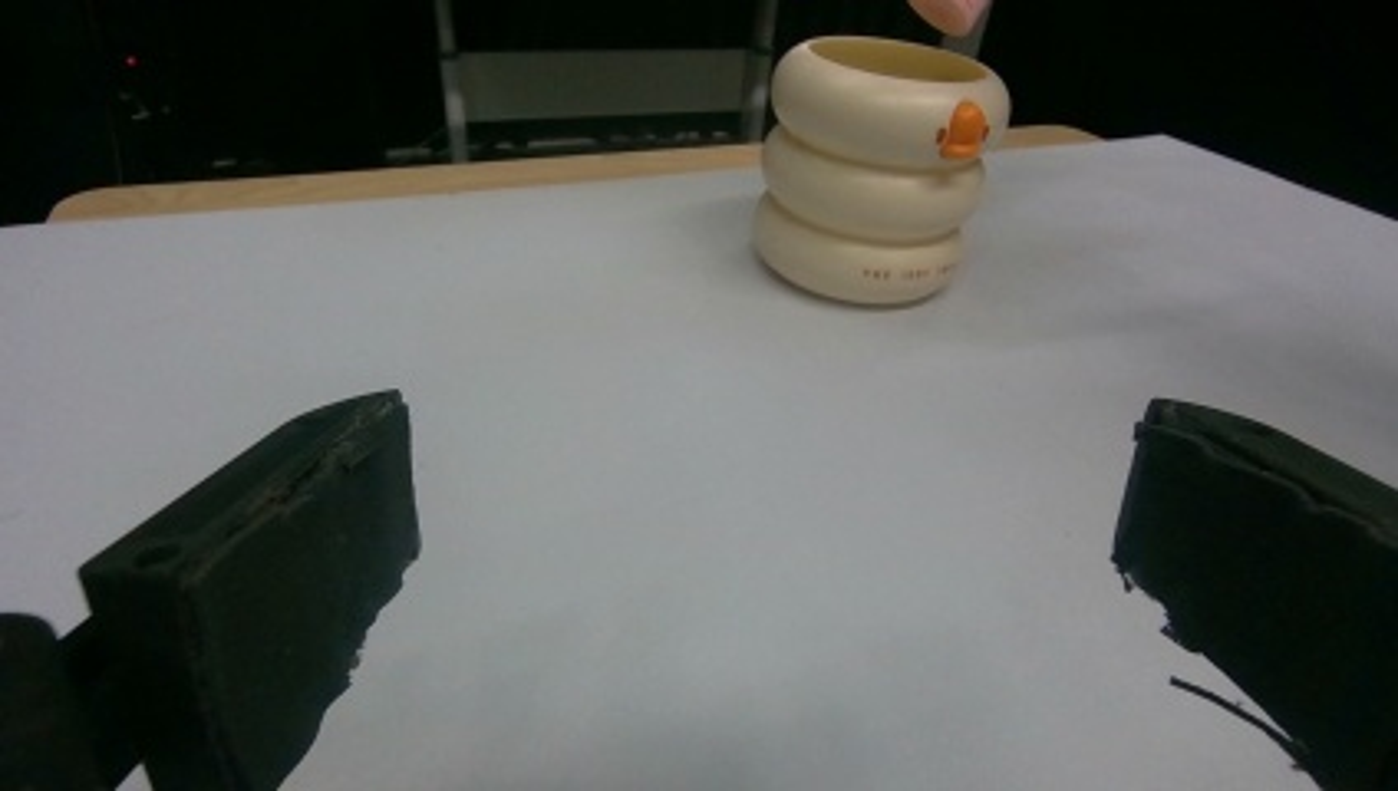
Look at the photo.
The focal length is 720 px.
How much is the width of the holder?
9.6 centimetres
Estimate the distance between the camera and the holder.
29.1 centimetres
